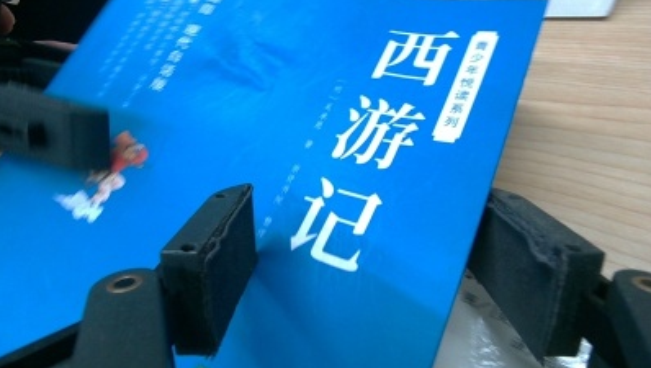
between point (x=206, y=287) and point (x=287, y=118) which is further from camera Point (x=287, y=118)
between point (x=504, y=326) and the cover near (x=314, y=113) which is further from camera The cover near (x=314, y=113)
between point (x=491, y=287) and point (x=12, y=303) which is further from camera Point (x=12, y=303)
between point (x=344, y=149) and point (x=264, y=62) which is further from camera Point (x=264, y=62)
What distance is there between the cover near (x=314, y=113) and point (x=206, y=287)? Approx. 8.8 centimetres
